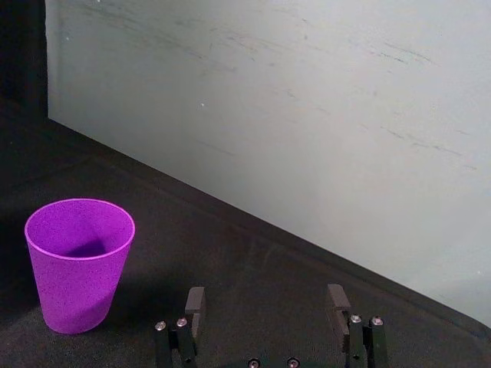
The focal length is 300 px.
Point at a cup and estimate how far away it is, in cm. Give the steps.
Location: (79, 238)
Endpoints: (73, 198), (100, 322)
Size in pixels = sqrt((100 - 73)^2 + (322 - 198)^2) = 127 px
Real size ≈ 9.8 cm
Depth = focal length * real size / size in pixels = 300 * 9.8 / 127 = 23.1 cm
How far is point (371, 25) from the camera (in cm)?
55.6
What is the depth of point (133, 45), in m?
0.72
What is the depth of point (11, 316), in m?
0.22
